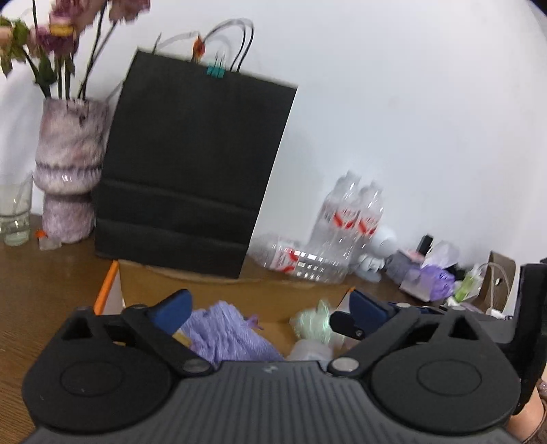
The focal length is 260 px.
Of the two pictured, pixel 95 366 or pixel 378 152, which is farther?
pixel 378 152

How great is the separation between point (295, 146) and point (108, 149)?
0.35 metres

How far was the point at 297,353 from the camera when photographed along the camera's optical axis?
22.3 centimetres

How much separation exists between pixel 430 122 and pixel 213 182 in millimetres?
581

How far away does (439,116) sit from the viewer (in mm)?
540

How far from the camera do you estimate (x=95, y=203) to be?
0.39 meters

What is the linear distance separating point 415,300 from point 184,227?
559 millimetres

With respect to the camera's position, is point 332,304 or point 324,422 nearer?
point 324,422

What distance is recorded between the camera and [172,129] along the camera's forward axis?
0.32m

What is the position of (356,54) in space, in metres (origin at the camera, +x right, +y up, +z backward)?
(0.182, 0.376, -0.432)

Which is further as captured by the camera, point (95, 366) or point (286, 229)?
point (286, 229)

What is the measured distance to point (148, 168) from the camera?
1.091 feet

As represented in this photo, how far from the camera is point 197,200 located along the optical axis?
0.37 metres

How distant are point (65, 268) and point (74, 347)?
34.4 cm

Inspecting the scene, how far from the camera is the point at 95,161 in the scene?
32.8 cm

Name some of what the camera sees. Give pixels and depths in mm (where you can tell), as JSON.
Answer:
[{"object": "purple drawstring pouch", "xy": [229, 338]}, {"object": "iridescent crumpled plastic bag", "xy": [316, 324], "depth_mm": 294}, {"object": "black paper bag", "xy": [195, 167], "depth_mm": 353}, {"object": "glass", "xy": [15, 215]}]

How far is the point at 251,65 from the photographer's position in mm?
404

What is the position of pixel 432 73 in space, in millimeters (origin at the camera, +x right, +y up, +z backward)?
(426, 413, -482)
